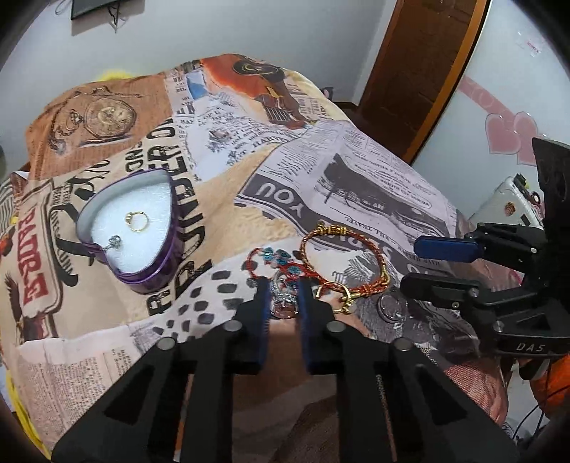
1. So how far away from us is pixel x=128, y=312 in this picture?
About 0.127 m.
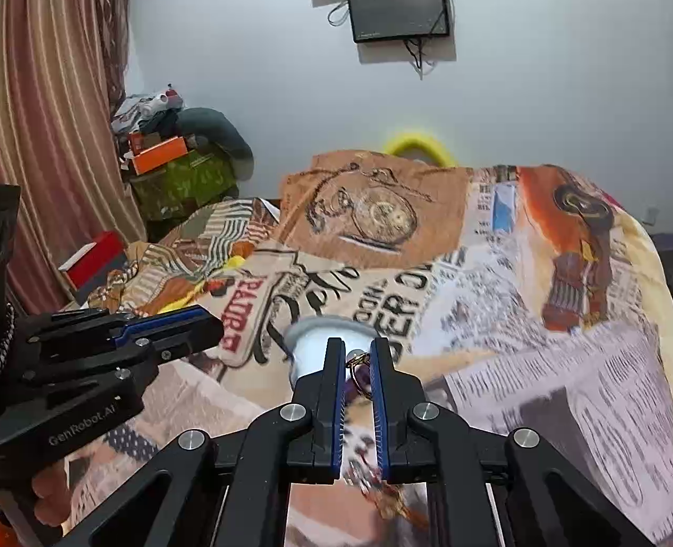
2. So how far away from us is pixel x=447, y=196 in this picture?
About 0.692 m.
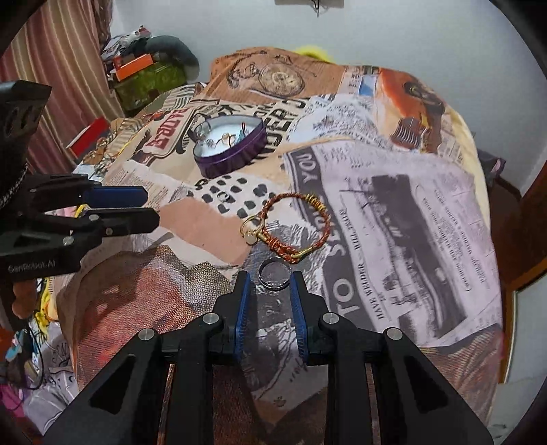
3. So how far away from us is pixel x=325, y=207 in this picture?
About 0.173 m.
